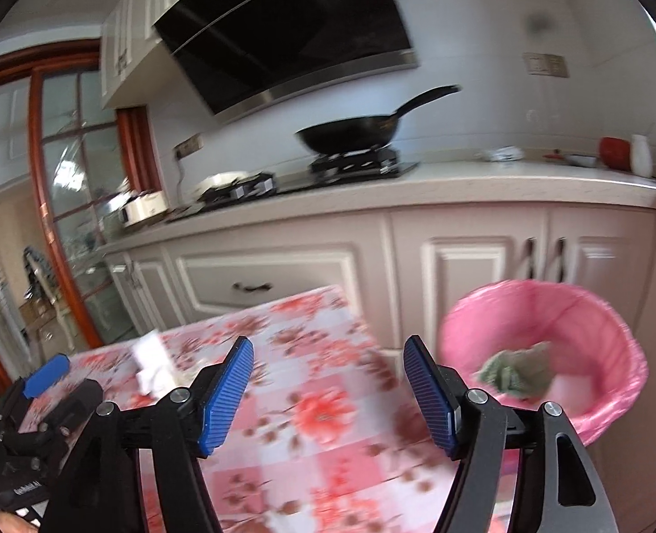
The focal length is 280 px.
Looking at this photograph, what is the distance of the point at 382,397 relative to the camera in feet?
0.93

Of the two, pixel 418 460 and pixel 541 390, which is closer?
pixel 418 460

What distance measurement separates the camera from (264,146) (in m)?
1.14

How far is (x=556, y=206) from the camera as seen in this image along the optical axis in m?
0.34

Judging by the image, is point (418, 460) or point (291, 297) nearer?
point (418, 460)

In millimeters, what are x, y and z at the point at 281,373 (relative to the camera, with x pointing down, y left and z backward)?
(147, 65, -357)

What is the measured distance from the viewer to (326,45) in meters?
0.72

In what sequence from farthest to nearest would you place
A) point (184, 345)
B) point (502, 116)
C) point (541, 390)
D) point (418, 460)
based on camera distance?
point (502, 116), point (184, 345), point (541, 390), point (418, 460)

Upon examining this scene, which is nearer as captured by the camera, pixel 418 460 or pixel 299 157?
pixel 418 460

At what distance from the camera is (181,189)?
147.0 cm

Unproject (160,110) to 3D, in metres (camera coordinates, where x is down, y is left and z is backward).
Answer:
(-1.003, 1.063, -1.308)

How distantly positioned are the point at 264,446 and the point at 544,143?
1138 millimetres

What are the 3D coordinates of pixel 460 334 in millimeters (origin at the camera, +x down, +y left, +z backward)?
(79, -157, -293)

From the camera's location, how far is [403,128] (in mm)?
893

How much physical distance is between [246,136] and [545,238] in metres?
1.23

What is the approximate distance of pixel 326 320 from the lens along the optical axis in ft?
1.53

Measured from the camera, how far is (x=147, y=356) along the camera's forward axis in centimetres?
33.2

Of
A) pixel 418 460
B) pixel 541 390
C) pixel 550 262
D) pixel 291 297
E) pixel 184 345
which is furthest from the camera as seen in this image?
pixel 291 297

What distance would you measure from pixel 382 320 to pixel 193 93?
1.50 m

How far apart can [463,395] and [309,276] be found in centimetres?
54.2

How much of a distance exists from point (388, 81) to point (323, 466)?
1093 mm

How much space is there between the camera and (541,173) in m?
0.35

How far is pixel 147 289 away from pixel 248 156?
2.498 feet
